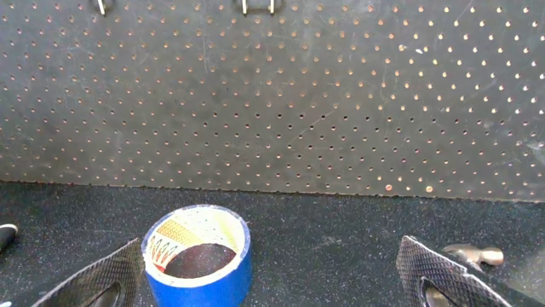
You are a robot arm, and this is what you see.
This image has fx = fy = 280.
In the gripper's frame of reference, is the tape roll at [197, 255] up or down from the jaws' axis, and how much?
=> down 5.6 inches
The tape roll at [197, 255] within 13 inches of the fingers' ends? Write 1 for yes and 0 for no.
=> 1
